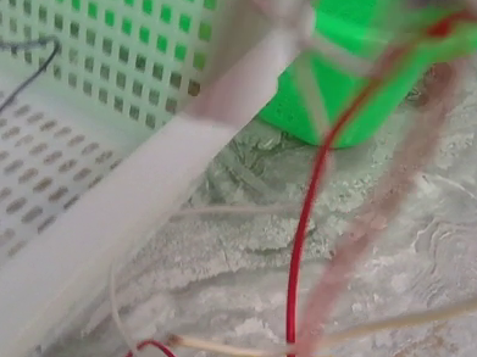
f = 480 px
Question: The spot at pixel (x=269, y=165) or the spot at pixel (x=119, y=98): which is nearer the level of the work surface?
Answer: the spot at pixel (x=269, y=165)

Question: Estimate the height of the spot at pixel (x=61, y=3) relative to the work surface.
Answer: 59 millimetres

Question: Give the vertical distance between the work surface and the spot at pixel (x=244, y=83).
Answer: 105 millimetres

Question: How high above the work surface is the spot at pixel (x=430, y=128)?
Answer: 0 millimetres

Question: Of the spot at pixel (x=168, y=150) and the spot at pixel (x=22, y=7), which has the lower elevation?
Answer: the spot at pixel (x=22, y=7)

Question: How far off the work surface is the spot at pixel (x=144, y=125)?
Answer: 18 millimetres

